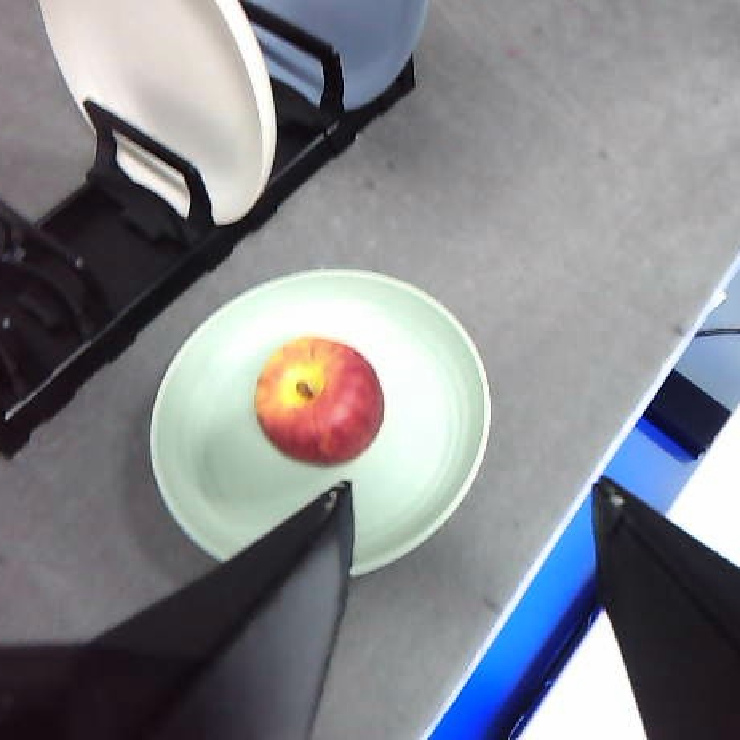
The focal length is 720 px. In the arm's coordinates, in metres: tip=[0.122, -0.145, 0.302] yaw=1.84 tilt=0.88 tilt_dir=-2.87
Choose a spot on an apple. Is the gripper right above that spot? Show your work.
Apple: at (318, 389)
Going straight down, the gripper lands at: (480, 701)
Error right in the picture: about -0.086 m
Error up in the picture: about 0.146 m
Picture right, in the arm's axes = (cos(yaw), sin(yaw)) = (cos(1.84), sin(1.84)) = (-0.266, 0.964)
Picture up, in the arm's axes = (-sin(yaw), cos(yaw)) = (-0.964, -0.266)
Move = error right * picture right + error up * picture up = -0.086 * (-0.266, 0.964) + 0.146 * (-0.964, -0.266) = (-0.118, -0.122) m
Target = tip + move = (0.122, -0.145) + (-0.118, -0.122) = (0.004, -0.267) m
Distance to move = sqrt((-0.118)^2 + (-0.122)^2) = 0.170 m
Lined up (within 0.02 m)? 0.170 >= 0.02, so no
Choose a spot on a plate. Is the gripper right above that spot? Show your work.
Plate: at (229, 488)
Going straight down, the gripper lands at: (480, 701)
Error right in the picture: about -0.149 m
Error up in the picture: about 0.115 m
Picture right, in the arm's axes = (cos(yaw), sin(yaw)) = (cos(1.84), sin(1.84)) = (-0.266, 0.964)
Picture up, in the arm's axes = (-sin(yaw), cos(yaw)) = (-0.964, -0.266)
Move = error right * picture right + error up * picture up = -0.149 * (-0.266, 0.964) + 0.115 * (-0.964, -0.266) = (-0.071, -0.174) m
Target = tip + move = (0.122, -0.145) + (-0.071, -0.174) = (0.051, -0.319) m
Distance to move = sqrt((-0.071)^2 + (-0.174)^2) = 0.188 m
Lined up (within 0.02 m)? 0.188 >= 0.02, so no
